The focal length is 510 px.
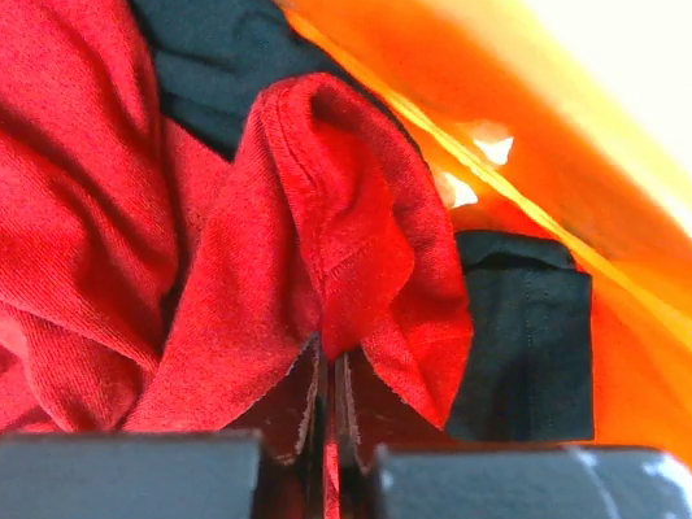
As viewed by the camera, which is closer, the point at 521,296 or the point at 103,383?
the point at 103,383

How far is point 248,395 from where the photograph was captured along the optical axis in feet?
0.422

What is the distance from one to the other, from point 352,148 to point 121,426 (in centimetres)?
9.4

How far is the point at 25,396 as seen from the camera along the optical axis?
0.136 metres

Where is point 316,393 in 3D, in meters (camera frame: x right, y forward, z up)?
(-0.006, 0.097, -0.026)

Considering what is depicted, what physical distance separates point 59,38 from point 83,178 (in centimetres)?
3.1

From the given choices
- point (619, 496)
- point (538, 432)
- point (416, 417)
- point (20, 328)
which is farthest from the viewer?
point (538, 432)

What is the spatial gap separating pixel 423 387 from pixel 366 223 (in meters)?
0.049

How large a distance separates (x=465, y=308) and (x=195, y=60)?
106mm

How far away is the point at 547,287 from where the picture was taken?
0.592 ft

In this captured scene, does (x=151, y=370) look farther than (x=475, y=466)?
Yes

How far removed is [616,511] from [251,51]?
0.128 metres

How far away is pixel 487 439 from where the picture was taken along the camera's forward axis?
180 mm

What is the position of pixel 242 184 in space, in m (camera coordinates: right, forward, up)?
(-0.026, 0.128, 0.019)

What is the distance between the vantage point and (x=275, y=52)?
13.1 centimetres

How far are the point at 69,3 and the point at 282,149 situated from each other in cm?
5.8

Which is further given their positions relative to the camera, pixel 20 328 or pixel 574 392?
pixel 574 392

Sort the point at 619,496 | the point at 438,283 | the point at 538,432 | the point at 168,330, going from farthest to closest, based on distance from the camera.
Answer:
the point at 538,432, the point at 438,283, the point at 168,330, the point at 619,496

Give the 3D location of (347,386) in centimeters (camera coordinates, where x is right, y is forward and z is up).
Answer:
(0.0, 10.0, -2.5)

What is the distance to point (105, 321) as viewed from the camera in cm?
11.8

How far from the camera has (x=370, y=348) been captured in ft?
0.437

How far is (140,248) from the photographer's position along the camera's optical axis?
13.0 cm

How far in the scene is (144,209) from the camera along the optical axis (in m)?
0.127
